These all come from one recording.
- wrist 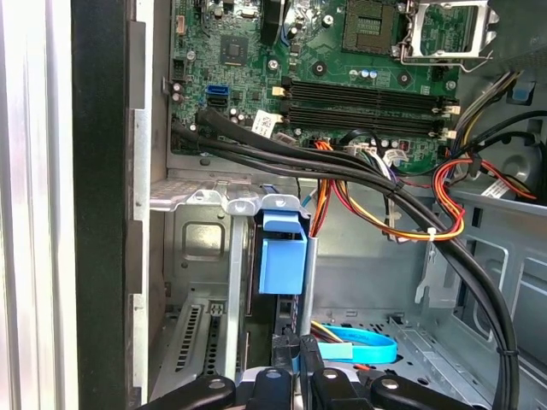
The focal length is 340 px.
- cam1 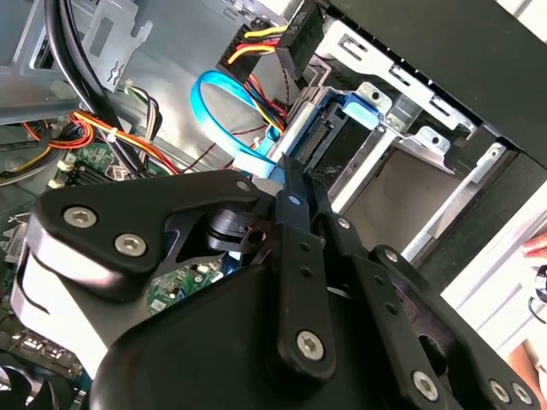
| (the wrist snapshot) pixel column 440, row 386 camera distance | 24.3 centimetres. |
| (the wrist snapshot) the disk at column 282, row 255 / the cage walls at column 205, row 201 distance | 4.4 centimetres. |
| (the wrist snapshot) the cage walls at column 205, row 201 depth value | 15.1 centimetres. |
